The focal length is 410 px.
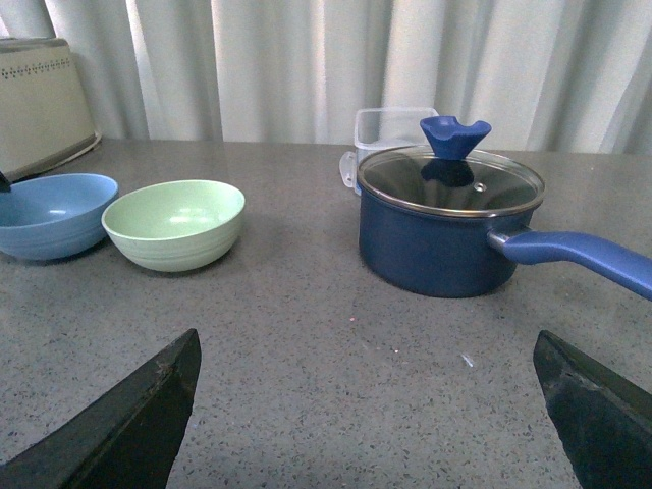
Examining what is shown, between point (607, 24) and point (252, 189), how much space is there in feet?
2.056

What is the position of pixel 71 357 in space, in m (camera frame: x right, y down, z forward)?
(-0.192, 0.081, 0.302)

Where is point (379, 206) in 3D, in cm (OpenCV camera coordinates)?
(4.6, -3.7, 35.1)

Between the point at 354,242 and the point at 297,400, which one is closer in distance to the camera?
the point at 297,400

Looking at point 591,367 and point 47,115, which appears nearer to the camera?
point 591,367

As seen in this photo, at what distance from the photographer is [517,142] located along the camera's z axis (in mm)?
735

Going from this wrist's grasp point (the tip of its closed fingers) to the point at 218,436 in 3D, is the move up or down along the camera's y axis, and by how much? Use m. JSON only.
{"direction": "down", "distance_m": 0.092}

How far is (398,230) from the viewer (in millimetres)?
345

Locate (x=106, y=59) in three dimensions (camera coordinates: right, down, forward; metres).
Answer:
(-0.401, -0.347, 0.733)

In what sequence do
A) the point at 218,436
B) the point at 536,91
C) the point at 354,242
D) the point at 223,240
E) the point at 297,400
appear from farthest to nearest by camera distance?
the point at 536,91 > the point at 354,242 > the point at 223,240 > the point at 297,400 > the point at 218,436

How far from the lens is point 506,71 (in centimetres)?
67.3

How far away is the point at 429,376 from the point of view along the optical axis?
0.938 ft

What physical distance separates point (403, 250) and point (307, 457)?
18.5 cm

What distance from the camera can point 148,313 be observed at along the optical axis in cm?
34.6

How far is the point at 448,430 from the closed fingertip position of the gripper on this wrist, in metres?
0.186

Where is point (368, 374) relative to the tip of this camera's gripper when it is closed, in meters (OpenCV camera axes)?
(0.022, 0.066, 0.187)

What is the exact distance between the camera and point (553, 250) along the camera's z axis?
0.273 metres

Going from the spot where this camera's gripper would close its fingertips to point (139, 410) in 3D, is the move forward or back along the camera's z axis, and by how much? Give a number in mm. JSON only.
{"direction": "back", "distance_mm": 28}

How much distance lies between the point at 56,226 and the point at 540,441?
427 mm

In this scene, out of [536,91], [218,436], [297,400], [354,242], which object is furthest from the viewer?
[536,91]

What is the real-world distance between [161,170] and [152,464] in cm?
64.2

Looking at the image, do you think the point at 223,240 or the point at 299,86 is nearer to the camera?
the point at 223,240

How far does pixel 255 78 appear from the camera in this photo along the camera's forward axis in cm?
71.2

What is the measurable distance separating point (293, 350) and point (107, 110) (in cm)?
70.0

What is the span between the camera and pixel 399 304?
356 mm

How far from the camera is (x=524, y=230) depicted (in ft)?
1.067

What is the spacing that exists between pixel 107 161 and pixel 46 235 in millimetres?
362
